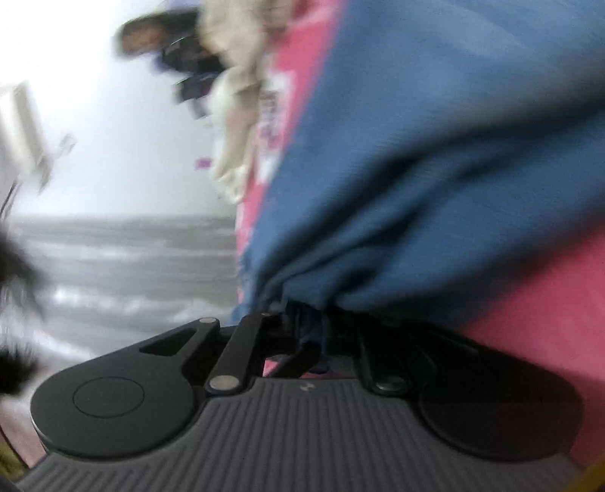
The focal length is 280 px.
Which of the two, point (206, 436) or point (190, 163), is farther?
point (190, 163)

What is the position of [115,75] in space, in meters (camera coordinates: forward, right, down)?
(1.265, -1.219, -1.000)

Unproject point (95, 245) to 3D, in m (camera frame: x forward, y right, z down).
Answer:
(1.495, -1.422, 0.083)

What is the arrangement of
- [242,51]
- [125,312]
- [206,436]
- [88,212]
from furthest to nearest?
[88,212] > [125,312] > [242,51] > [206,436]

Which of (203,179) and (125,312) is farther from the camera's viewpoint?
(203,179)

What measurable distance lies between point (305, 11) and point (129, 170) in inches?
81.64

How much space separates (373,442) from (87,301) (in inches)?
73.26

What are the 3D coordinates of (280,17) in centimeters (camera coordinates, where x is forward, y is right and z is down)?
(29.8, -3.7, -29.4)

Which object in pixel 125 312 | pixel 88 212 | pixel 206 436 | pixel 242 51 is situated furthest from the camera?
pixel 88 212

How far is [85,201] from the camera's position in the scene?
169.9 cm

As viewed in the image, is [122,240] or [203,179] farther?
[203,179]

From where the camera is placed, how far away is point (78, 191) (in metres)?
1.666

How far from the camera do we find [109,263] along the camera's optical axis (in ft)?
4.770

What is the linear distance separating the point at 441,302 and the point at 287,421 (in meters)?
0.058

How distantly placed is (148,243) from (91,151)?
3.005ft

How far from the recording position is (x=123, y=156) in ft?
5.672

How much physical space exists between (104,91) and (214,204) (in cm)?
116.3

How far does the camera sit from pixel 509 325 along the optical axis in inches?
2.54

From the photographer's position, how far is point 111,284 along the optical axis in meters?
1.383

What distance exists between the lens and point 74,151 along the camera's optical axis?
1534mm

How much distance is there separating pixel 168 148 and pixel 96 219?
0.756 m

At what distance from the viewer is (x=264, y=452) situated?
38 mm

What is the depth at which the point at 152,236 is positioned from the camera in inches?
64.16
